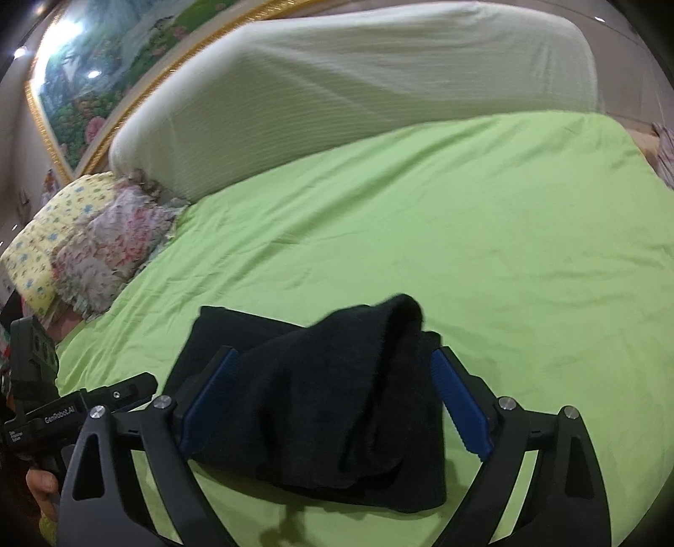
> camera to point (401, 271) longer than camera to point (172, 314)? Answer yes or no.
no
> camera to point (353, 100) longer than camera to point (532, 215)? Answer yes or no.
yes
> From where this photo was taken, how far away is point (331, 72)? Answer in inches.
14.6 in
> How far is point (353, 100) to point (401, 271)? Answer in inches.
14.2 in
> Is point (245, 244) out past 11 in from the camera? Answer yes or no.
yes
> How far back from the lens is point (214, 107)? Answer in inches.
16.6 in
> If you measured straight from point (532, 215) to point (245, 244) with a ruler, what would you get? Answer in inches.
16.2 in
